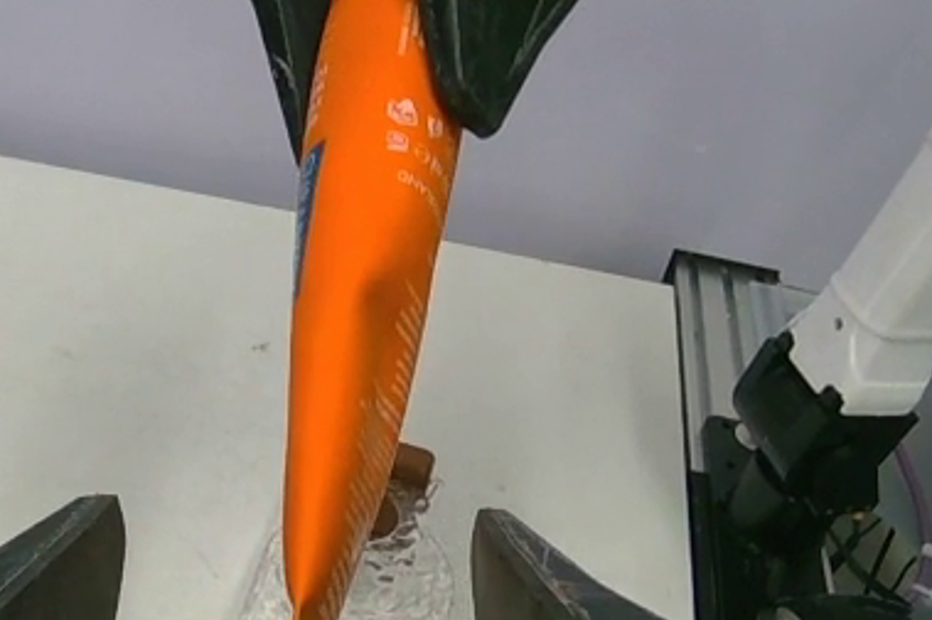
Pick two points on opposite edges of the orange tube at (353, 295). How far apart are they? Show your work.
Physical size: about 2.2 cm
Edge pixels: (296, 288), (426, 305)
Apparent size = sqrt((426 - 296)^2 + (305 - 288)^2) = 131 px
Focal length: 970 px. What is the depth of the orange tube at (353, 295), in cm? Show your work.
Depth = focal length * physical size / apparent size = 970 * 2.2 / 131 = 16.3 cm
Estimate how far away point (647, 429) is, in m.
0.703
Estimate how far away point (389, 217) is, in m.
0.154
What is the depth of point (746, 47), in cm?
71.2
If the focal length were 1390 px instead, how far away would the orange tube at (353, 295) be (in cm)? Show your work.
Depth = focal length * physical size / apparent size = 1390 * 2.2 / 131 = 23.3 cm
